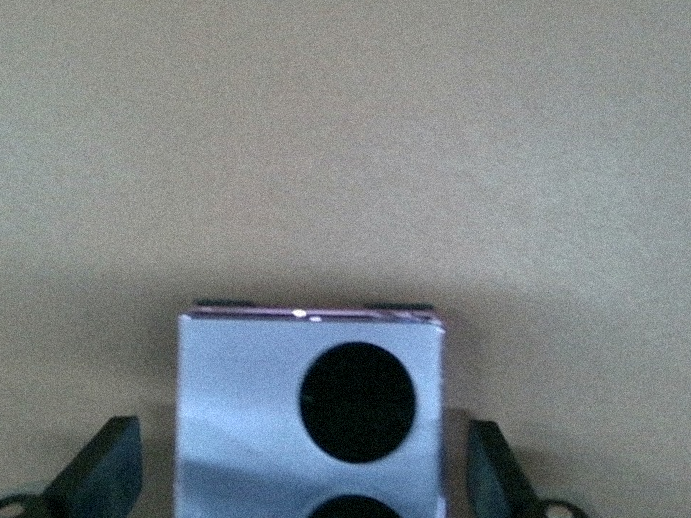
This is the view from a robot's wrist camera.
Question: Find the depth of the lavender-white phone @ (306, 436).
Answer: About 0.148 meters

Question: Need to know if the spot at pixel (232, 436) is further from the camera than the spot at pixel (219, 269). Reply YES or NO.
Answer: NO

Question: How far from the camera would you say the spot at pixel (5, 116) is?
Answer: About 0.185 meters

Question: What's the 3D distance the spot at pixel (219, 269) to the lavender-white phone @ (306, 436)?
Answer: About 0.058 meters

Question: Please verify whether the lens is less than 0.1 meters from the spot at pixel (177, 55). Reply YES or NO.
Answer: NO

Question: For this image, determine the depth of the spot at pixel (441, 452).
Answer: About 0.146 meters

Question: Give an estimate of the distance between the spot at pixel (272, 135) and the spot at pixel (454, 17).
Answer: About 0.066 meters

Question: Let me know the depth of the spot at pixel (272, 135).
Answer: About 0.172 meters

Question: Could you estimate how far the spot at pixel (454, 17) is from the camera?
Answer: About 0.165 meters

